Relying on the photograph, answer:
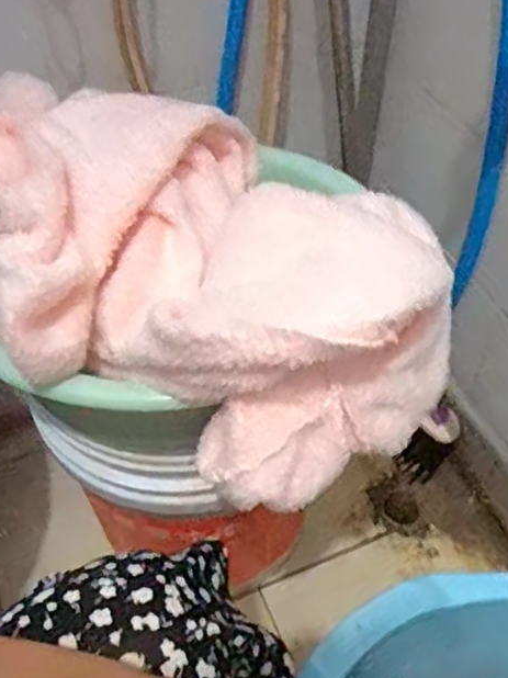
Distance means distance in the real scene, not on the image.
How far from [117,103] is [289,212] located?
0.530 ft

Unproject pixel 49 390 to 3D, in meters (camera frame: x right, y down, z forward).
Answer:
(-0.133, 0.033, 0.458)

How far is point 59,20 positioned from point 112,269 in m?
0.41

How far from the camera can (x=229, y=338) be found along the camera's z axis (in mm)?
379

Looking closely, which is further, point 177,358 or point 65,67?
point 65,67

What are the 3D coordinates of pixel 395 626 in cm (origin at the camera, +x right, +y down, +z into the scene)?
(9.3, 19.1, 47.4)

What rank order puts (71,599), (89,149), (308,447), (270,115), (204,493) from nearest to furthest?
(71,599) < (308,447) < (89,149) < (204,493) < (270,115)

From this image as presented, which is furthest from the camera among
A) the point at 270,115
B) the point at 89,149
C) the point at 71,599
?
the point at 270,115

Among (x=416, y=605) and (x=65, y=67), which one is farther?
(x=65, y=67)

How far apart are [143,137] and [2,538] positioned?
1.933 feet

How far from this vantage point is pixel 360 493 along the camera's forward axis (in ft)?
3.25

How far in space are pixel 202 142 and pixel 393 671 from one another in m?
0.41

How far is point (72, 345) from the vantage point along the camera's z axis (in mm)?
445

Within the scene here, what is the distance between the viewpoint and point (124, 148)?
0.48 metres

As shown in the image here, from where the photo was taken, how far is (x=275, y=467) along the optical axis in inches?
16.81

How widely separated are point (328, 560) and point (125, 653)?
0.59m

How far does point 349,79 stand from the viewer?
74.8 centimetres

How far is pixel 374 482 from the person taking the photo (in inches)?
39.09

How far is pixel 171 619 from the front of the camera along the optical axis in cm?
36.5

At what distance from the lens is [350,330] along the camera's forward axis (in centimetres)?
37.5

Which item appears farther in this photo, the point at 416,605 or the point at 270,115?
the point at 270,115

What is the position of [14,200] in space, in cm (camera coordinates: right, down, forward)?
(-14.6, -8.4, 43.0)

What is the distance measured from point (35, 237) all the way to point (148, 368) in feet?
0.35
